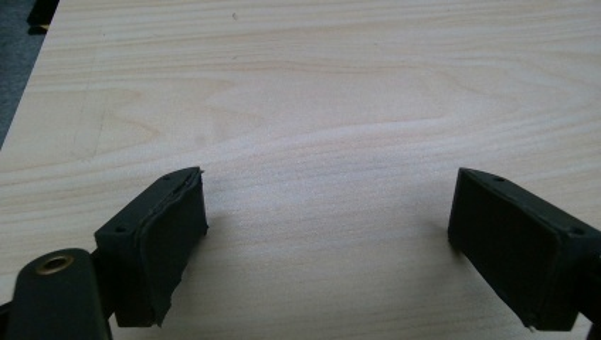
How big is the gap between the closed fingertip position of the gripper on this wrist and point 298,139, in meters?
0.024

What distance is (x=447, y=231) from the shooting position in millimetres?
105

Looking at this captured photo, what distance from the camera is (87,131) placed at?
0.124 m

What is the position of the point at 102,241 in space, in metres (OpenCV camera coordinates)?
(-0.039, 0.014, 0.060)

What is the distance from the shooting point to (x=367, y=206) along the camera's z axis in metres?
0.109

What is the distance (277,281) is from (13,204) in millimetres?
99

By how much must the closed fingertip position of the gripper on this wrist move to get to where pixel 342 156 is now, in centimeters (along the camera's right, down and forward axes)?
(0.6, -1.3, 0.5)

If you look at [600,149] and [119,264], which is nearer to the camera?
[119,264]

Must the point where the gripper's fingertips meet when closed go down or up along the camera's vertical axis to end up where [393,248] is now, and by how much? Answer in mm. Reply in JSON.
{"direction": "down", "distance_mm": 19}

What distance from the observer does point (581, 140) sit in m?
0.120

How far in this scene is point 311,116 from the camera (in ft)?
0.417

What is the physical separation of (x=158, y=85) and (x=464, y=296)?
0.143m

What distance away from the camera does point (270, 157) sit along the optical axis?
4.66 inches

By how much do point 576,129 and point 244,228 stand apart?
0.136m

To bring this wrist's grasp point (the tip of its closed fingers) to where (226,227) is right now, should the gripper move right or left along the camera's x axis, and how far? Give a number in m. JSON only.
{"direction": "left", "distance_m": 0.035}

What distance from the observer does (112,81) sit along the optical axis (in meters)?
0.137

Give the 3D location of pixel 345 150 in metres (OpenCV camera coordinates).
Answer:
(0.017, -0.008, 0.120)

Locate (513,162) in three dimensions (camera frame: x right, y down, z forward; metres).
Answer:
(0.081, -0.003, 0.116)

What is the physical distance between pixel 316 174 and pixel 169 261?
60 millimetres

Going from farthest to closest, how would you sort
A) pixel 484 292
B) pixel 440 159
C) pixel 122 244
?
pixel 440 159, pixel 484 292, pixel 122 244

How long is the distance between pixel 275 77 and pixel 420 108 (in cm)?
6.4

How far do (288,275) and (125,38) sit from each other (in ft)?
0.449

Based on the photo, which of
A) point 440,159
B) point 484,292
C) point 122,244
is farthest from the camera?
point 440,159

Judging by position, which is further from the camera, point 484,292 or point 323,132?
point 323,132

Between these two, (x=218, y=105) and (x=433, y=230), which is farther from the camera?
(x=218, y=105)

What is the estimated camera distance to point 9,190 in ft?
0.370

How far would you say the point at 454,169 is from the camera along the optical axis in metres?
0.115
